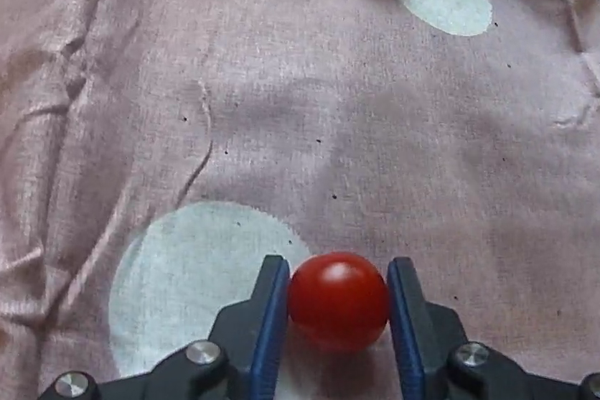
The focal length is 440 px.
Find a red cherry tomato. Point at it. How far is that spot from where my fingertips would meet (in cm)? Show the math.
Where the fingertips would meet: pixel (343, 275), depth: about 13.1 cm
Red cherry tomato: pixel (339, 301), depth: about 10.6 cm
Ahead = object depth - fingertip depth = 10.6 - 13.1 = -2.5 cm
Right of the fingertips: about -0.1 cm
Down from the fingertips: about 0.0 cm
Total distance = sqrt(ahead^2 + right^2 + down^2) = sqrt((-2.5)^2 + (-0.1)^2 + 0.0^2) = 2.5 cm
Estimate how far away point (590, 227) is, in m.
0.183
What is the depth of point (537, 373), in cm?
13.8
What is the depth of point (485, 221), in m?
0.164
